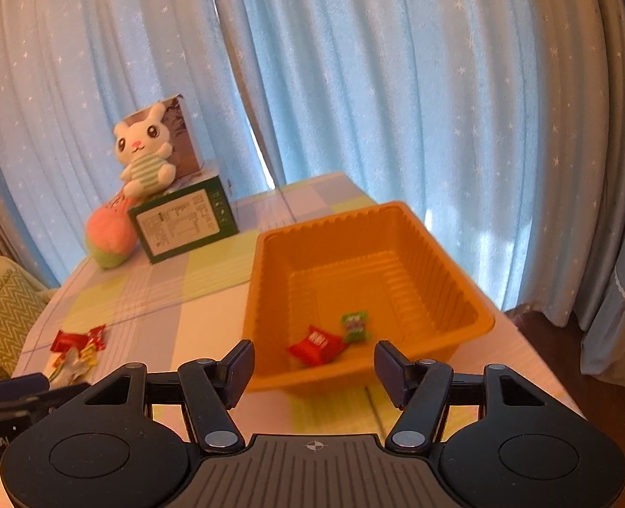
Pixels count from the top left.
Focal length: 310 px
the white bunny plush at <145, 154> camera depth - 556 millimetres
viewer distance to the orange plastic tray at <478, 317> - 235 millimetres
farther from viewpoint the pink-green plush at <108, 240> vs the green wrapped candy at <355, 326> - The pink-green plush
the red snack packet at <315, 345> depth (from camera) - 301 millimetres
